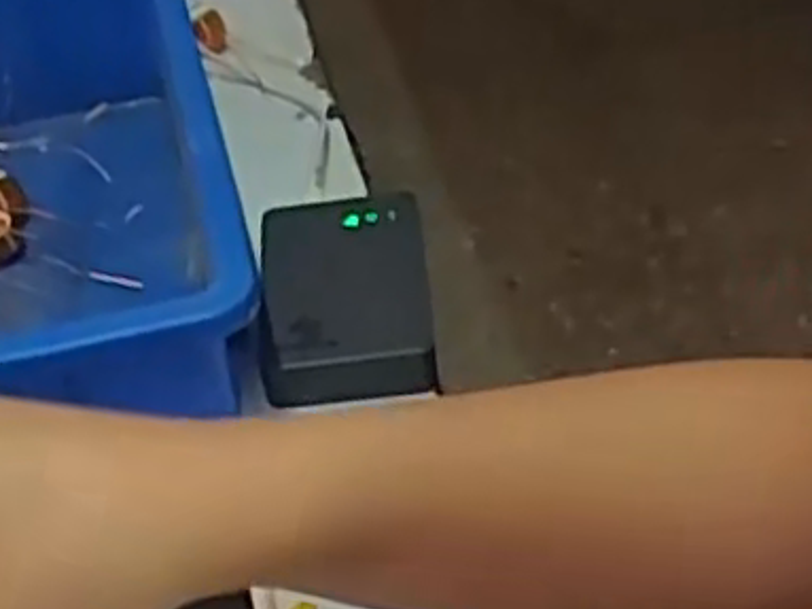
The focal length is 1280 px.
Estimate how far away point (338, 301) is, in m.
0.519
